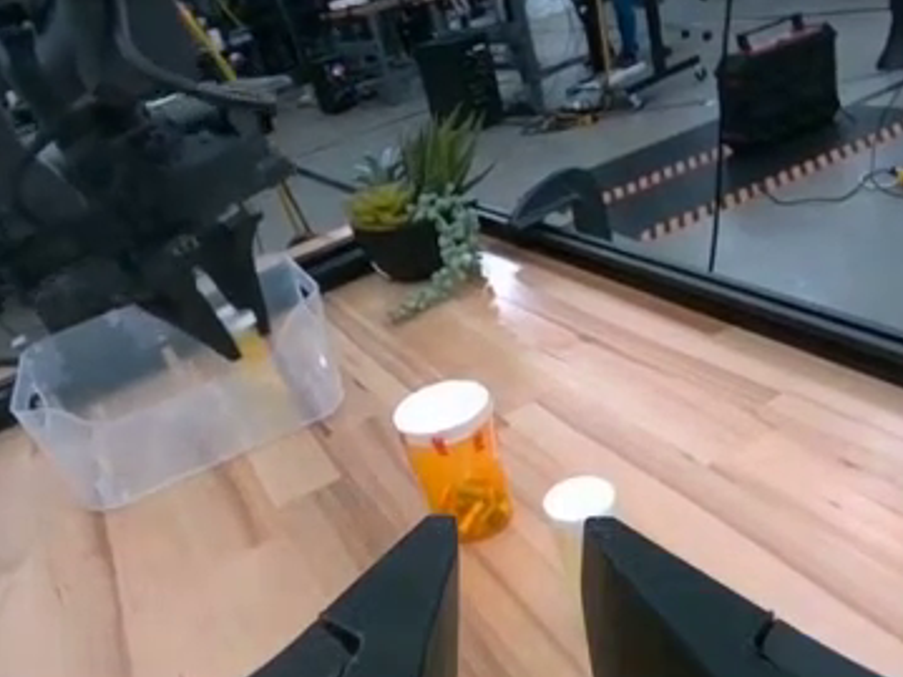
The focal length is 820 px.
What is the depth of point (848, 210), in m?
2.769
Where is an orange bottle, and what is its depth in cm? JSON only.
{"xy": [451, 461], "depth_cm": 37.3}
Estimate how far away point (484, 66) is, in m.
4.424
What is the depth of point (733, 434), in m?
0.418
